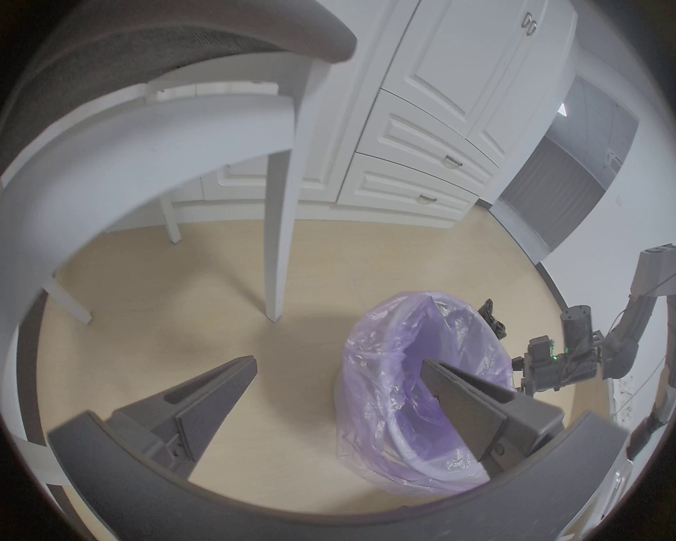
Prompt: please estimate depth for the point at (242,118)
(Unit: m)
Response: around 0.071 metres

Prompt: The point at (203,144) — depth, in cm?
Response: around 6.1 centimetres

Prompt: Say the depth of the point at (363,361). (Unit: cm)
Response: around 15.7 centimetres

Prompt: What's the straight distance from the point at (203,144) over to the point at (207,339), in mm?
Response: around 376 millimetres

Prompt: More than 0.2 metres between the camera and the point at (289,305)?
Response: yes

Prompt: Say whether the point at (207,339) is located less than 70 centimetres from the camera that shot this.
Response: yes

